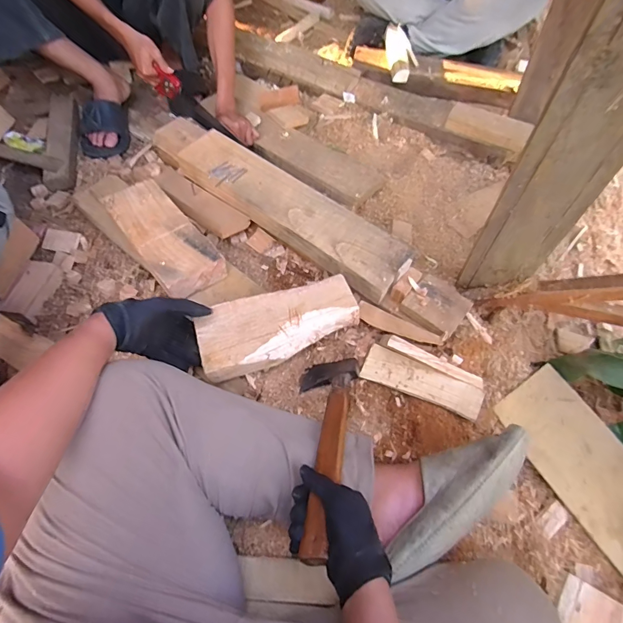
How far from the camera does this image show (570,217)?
54.0cm

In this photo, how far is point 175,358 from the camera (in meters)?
0.646

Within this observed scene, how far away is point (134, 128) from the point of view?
1081 millimetres

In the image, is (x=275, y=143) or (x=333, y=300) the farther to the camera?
(x=275, y=143)

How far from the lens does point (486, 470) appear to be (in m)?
0.520

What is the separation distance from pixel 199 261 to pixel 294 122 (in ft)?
1.827

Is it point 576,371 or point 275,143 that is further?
point 275,143

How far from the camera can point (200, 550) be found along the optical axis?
1.499 ft

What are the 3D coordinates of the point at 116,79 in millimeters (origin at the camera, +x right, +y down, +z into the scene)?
(-533, -633, 1026)

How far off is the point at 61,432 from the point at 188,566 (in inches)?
8.29

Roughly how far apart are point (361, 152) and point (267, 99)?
0.309 metres

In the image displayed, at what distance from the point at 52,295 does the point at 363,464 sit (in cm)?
72.2

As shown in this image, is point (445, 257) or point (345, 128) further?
point (345, 128)

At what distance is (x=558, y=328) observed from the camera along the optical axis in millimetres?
972

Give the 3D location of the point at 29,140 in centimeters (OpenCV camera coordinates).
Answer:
(-72.5, -44.0, 96.7)

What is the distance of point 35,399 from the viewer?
0.398 m

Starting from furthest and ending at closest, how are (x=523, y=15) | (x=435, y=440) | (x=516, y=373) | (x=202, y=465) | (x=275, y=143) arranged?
(x=523, y=15)
(x=275, y=143)
(x=516, y=373)
(x=435, y=440)
(x=202, y=465)

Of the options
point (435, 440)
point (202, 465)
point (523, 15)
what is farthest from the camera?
point (523, 15)

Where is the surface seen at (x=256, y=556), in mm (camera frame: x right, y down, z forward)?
(-83, 366, 562)

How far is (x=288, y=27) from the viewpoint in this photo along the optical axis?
4.642 ft

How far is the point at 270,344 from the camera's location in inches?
24.84

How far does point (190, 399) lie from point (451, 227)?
0.741 metres

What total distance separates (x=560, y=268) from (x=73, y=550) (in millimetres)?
1226
